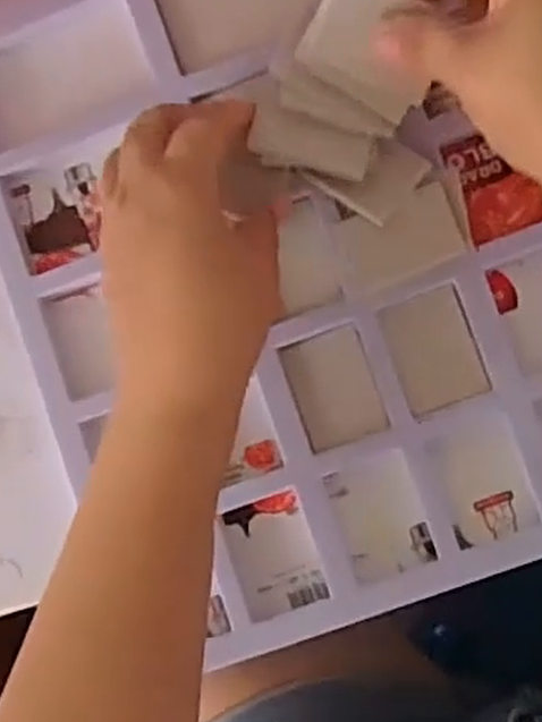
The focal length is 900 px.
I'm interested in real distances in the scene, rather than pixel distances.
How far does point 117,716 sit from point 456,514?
19.0 centimetres

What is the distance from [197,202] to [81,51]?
164mm

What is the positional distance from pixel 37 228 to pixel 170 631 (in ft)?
0.80

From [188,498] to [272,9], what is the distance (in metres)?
0.23

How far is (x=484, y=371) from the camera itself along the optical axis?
1.354 feet

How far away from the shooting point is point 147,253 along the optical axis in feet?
1.17

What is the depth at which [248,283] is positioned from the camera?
0.36 metres

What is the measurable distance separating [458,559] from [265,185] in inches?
7.56

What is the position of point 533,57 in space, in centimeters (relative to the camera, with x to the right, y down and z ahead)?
(9.5, -10.8, 33.2)

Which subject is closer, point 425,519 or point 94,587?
point 94,587

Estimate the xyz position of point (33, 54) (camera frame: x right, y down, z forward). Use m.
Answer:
(-0.120, -0.154, 0.488)

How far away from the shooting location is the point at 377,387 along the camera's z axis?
42.1 centimetres

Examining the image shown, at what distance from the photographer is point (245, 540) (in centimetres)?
43.7

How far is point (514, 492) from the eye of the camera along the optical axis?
1.349 ft

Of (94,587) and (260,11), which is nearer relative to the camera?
(94,587)

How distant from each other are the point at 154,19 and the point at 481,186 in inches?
7.13

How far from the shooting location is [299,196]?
437 mm

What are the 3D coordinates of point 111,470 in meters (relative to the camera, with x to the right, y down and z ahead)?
(-0.058, 0.041, 0.329)

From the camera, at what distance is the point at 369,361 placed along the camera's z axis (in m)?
0.42

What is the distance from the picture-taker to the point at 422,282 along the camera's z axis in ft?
1.39
